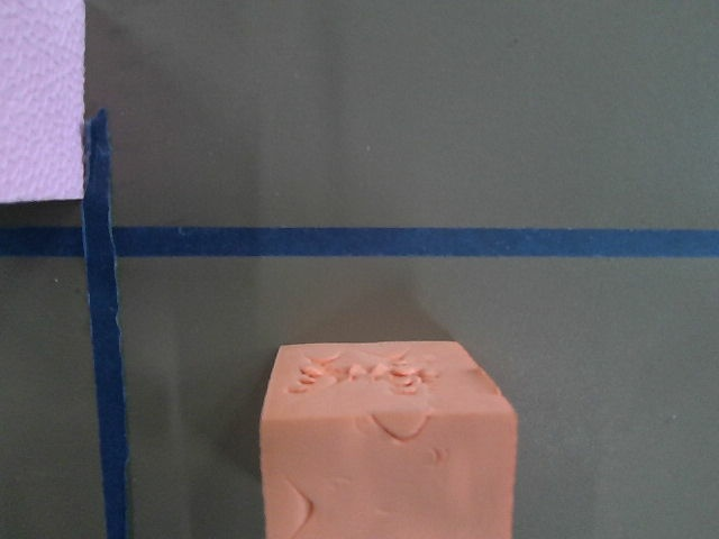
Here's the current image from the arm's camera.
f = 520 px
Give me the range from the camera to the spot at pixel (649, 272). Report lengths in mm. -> around 186 millimeters
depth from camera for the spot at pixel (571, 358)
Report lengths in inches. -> around 7.4 inches
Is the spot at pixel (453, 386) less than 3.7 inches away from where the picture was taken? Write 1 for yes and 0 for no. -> 0
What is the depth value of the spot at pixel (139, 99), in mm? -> around 163 millimeters
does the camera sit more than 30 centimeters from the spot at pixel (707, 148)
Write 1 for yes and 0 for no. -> 0
